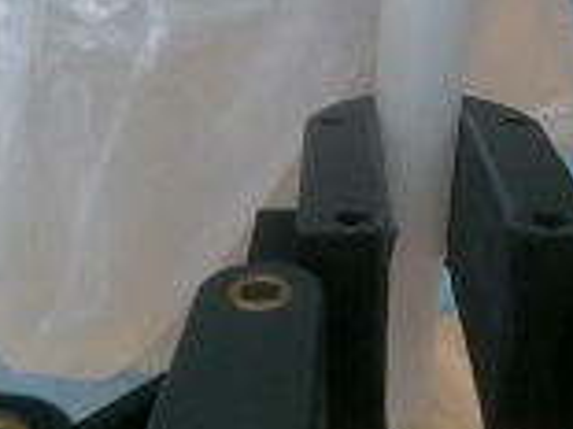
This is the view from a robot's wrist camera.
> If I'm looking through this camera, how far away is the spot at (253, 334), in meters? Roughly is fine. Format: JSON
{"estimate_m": 0.07}
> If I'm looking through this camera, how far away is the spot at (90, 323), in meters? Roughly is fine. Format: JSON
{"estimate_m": 0.14}
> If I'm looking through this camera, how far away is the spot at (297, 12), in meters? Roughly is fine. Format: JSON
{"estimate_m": 0.11}
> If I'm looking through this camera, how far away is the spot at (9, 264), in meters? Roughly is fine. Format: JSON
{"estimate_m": 0.13}
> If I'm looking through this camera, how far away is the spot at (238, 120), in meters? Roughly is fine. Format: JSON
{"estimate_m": 0.12}
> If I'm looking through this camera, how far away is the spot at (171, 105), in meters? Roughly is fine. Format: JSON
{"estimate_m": 0.12}
